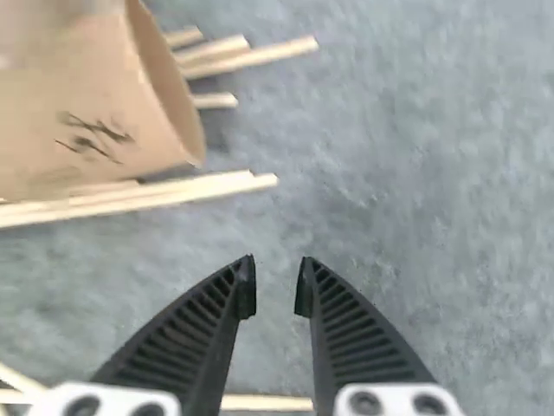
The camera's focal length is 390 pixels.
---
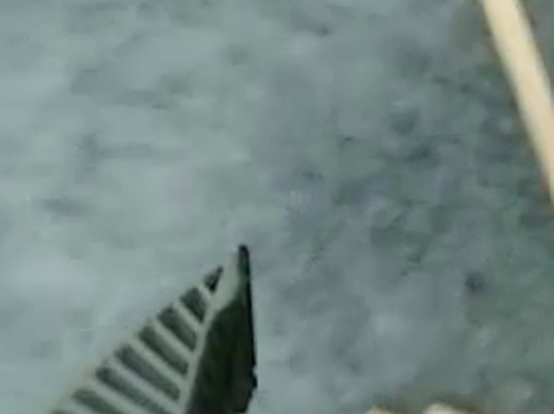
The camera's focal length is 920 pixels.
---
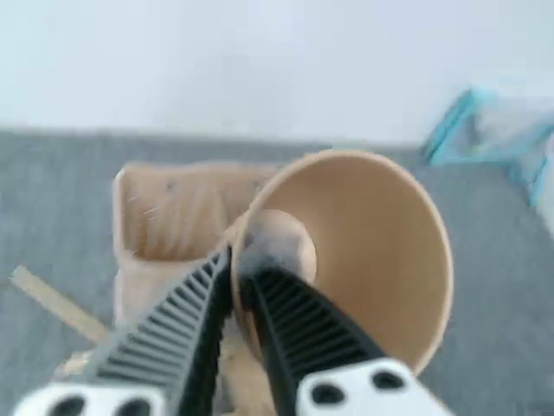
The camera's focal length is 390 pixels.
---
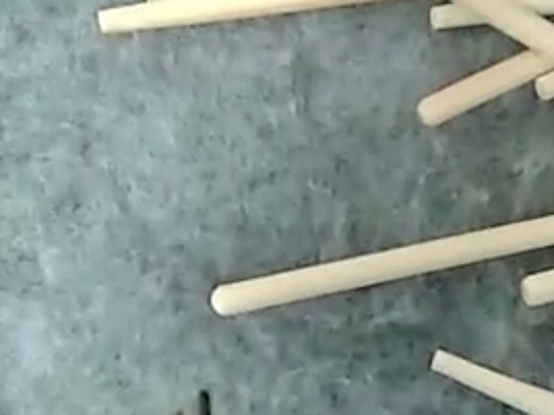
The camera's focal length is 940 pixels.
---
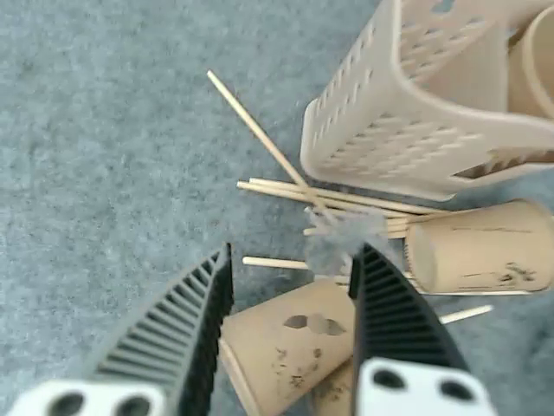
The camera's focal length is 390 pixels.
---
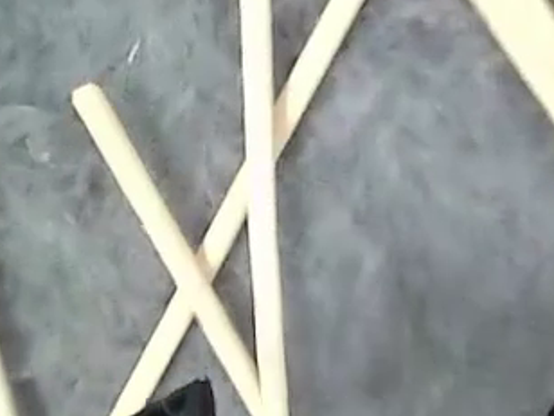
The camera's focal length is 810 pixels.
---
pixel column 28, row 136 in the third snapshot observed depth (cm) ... 47
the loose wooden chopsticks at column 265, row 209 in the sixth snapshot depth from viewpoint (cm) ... 17
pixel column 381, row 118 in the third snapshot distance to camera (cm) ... 61
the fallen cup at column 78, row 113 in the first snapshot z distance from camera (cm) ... 15
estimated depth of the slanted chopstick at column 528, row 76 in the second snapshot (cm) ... 15
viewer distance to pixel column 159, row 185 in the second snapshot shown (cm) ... 15
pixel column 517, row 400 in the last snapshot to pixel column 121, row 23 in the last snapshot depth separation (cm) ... 3
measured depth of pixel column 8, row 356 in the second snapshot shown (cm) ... 16
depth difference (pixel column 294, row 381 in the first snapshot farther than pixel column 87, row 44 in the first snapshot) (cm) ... 5
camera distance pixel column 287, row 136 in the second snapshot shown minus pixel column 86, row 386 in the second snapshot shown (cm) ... 5
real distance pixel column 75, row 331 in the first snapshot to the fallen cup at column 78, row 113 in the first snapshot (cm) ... 11
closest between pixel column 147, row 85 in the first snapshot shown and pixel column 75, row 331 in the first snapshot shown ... pixel column 147, row 85 in the first snapshot shown
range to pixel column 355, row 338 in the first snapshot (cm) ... 10
